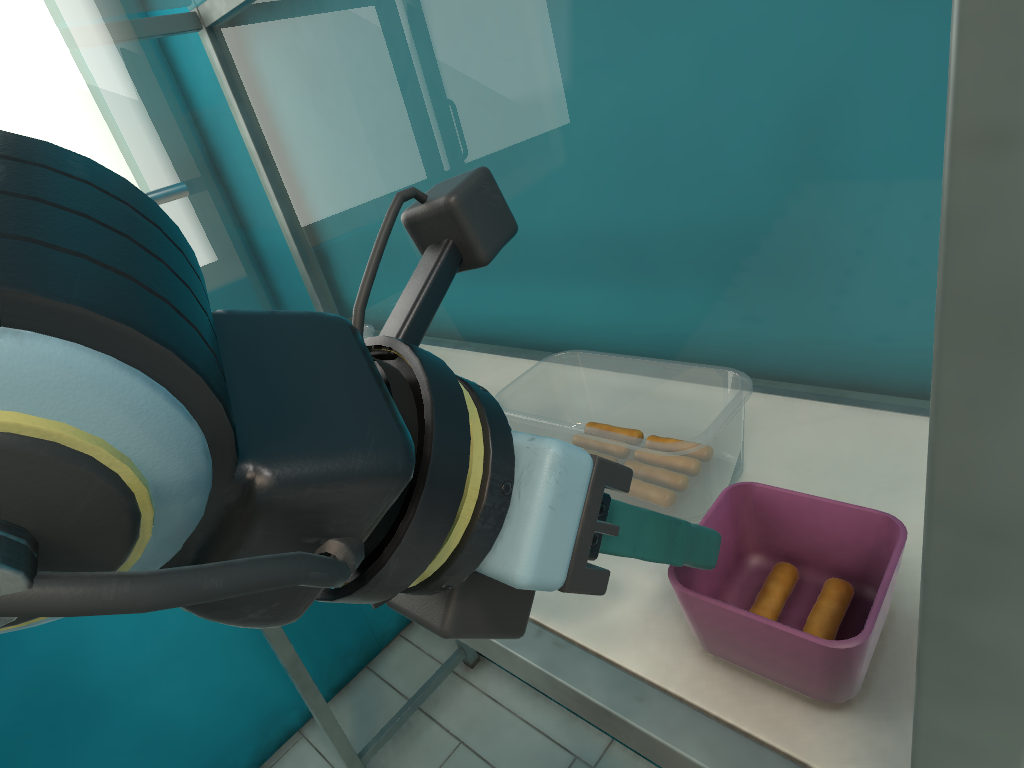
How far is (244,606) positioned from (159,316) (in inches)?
2.57

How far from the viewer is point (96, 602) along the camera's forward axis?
0.085 meters

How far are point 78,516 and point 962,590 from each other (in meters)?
0.174

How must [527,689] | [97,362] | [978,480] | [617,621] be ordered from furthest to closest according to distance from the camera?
[527,689] > [617,621] > [978,480] > [97,362]

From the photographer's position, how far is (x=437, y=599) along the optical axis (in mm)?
174

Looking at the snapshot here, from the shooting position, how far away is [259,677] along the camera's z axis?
117.6 centimetres

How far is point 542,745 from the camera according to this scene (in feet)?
3.598

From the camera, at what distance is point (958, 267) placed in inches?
4.27

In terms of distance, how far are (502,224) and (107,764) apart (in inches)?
48.87

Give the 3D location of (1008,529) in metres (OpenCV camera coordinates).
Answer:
(0.101, 0.030, 0.125)

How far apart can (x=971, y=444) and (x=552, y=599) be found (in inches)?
10.60

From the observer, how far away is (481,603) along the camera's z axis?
17.8cm

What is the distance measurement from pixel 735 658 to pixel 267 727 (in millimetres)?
1219

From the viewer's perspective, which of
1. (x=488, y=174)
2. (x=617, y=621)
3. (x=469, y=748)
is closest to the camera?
(x=488, y=174)

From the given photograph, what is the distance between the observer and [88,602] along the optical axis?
3.32 inches

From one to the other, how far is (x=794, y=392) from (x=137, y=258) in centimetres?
47.5

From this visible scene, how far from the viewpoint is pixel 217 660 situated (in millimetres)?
1111

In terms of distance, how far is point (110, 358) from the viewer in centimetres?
8.5

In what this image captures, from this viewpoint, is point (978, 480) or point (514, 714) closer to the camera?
point (978, 480)

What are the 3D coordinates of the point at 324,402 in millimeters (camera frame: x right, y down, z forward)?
(-40, 4, 132)

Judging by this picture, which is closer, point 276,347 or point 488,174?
point 276,347

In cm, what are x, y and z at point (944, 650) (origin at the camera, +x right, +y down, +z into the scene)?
(10.5, 6.5, 14.9)

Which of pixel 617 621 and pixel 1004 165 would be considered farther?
pixel 617 621
